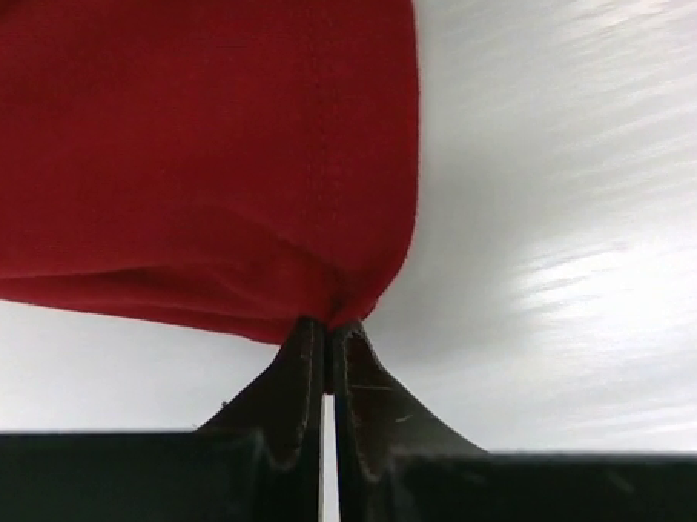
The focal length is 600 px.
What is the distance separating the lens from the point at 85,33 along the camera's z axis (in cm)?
12.7

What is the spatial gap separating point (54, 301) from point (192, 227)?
5.3 cm

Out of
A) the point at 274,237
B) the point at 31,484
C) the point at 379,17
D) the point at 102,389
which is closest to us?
the point at 31,484

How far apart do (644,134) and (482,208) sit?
3.5 centimetres

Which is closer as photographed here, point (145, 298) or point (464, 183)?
point (464, 183)

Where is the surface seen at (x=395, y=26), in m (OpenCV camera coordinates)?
(0.009, -0.047, 0.120)

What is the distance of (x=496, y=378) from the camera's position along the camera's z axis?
0.493ft

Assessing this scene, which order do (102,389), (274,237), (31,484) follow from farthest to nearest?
1. (102,389)
2. (274,237)
3. (31,484)

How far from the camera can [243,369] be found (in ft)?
0.539

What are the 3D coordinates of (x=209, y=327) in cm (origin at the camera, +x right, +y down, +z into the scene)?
(-3.7, 1.8, 15.8)

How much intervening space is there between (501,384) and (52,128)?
125 mm

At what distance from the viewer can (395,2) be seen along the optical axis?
117mm

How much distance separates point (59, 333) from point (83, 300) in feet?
0.067

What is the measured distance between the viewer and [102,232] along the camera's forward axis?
0.473 feet

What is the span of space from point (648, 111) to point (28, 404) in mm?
190

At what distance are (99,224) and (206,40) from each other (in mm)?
52

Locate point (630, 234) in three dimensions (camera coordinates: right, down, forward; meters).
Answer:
(0.060, -0.006, 0.129)

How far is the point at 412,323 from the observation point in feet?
0.486

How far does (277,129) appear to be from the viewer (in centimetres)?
13.0

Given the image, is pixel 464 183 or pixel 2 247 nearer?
pixel 464 183

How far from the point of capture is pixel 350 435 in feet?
0.256

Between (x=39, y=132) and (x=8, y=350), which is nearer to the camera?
(x=39, y=132)

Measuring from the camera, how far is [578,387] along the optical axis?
0.482 feet
